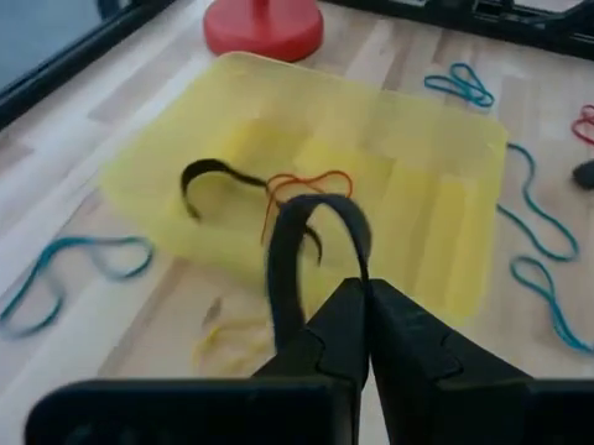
(1) Which is the closer of the two, the spot at pixel (x=590, y=302) or the spot at pixel (x=391, y=398)?
Solution: The spot at pixel (x=391, y=398).
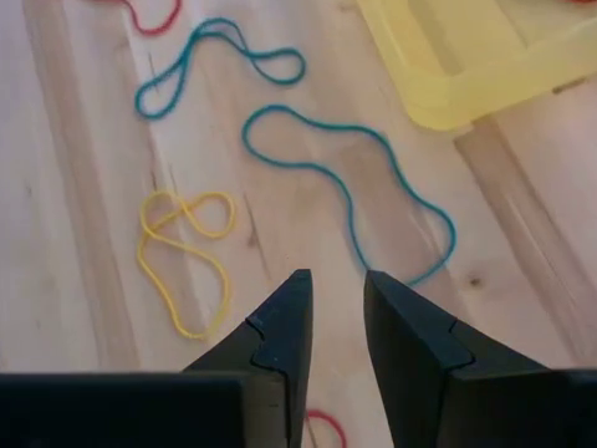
(2) Which is the closer of the two, the spot at pixel (x=171, y=356) or the spot at pixel (x=404, y=357)?
Solution: The spot at pixel (x=404, y=357).
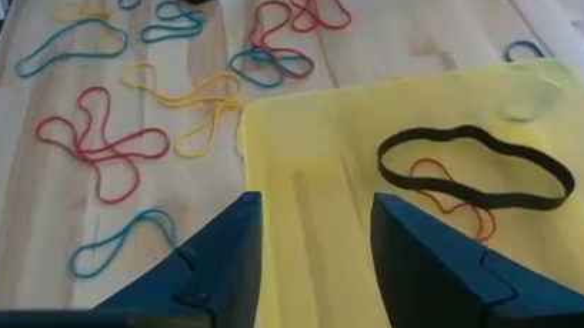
(3) Which is the closer of the two, the spot at pixel (x=500, y=124) or the spot at pixel (x=14, y=307)?
Solution: The spot at pixel (x=14, y=307).
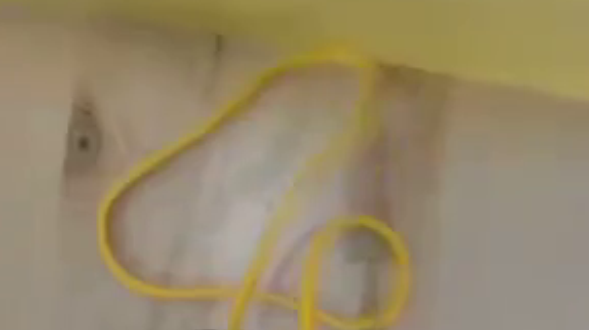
(4) Which is the closer of the two, the spot at pixel (x=425, y=203) or the spot at pixel (x=35, y=230)?
Solution: The spot at pixel (x=35, y=230).
